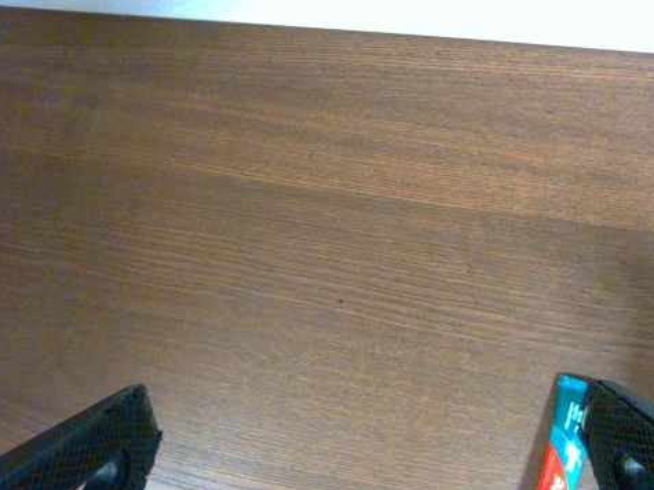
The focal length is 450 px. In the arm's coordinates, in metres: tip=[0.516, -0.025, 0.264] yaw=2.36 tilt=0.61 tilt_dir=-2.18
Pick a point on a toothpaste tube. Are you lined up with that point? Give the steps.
Toothpaste tube: pixel (563, 456)
Going straight down, the gripper lands at: (412, 338)
Offset right in the image ≈ 0.111 m
Offset up in the image ≈ -0.082 m
Image right, in the arm's axes = (cos(yaw), sin(yaw)) = (cos(2.36), sin(2.36)) = (-0.710, 0.704)
Image up, in the arm's axes = (-sin(yaw), cos(yaw)) = (-0.704, -0.710)
Move = offset right × image right + offset up × image up = 0.111 × (-0.710, 0.704) + (-0.082) × (-0.704, -0.710) = (-0.021, 0.136) m
New position = tip + move = (0.516, -0.025) + (-0.021, 0.136) = (0.495, 0.111) m
Distance to move = √((-0.021)² + 0.136²) = 0.138 m
Lined up (within 0.02 m)? 0.138 ≥ 0.02, so no
